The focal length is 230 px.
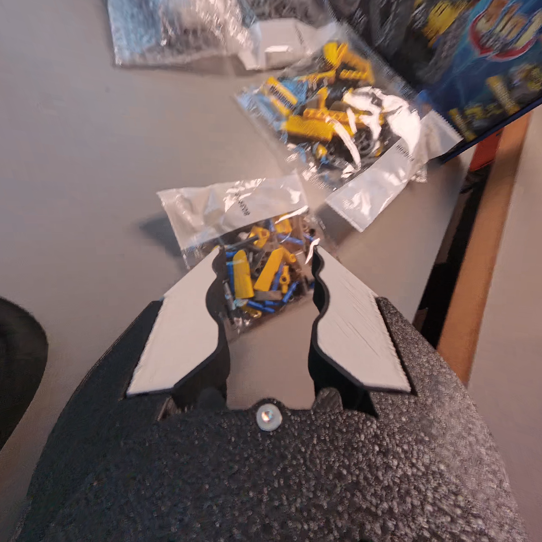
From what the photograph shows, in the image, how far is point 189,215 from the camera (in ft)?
0.585

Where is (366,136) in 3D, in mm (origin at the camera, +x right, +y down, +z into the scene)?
(103, -144, 243)

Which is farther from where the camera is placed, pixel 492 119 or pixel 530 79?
pixel 492 119

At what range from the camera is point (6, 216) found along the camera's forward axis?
154mm

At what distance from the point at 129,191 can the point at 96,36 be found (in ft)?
0.491

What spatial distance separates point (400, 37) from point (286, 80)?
18.0 centimetres

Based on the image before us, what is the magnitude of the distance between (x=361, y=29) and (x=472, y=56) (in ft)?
0.509

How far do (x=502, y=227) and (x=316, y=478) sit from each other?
0.315 meters

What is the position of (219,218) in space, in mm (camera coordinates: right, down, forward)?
(-41, -42, 182)

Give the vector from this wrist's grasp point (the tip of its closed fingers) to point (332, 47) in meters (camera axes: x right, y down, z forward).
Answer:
(0.067, -0.230, 0.096)

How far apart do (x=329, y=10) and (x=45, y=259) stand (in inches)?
16.50

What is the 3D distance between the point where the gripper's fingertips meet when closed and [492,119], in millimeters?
323

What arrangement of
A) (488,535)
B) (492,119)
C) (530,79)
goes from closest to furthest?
(488,535) → (530,79) → (492,119)

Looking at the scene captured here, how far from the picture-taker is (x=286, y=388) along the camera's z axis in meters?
0.193

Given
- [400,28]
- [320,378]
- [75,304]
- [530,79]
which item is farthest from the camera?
[400,28]

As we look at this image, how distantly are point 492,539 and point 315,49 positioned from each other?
39.1 centimetres

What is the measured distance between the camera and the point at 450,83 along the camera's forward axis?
0.275 meters

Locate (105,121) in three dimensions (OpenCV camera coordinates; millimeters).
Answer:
(-138, -124, 189)

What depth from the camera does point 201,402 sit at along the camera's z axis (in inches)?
2.27

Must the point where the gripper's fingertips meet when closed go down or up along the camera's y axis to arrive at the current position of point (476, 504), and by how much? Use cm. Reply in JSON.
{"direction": "down", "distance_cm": 5.8}

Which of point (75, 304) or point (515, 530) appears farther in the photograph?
point (75, 304)

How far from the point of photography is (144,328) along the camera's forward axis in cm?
7.9

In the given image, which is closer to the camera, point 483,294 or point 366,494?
point 366,494

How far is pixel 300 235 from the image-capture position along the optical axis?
206mm

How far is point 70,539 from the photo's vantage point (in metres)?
0.036

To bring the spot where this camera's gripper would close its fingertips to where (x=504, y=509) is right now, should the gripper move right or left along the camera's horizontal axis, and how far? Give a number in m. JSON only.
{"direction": "right", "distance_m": 0.043}

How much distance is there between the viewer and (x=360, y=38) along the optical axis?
325 millimetres
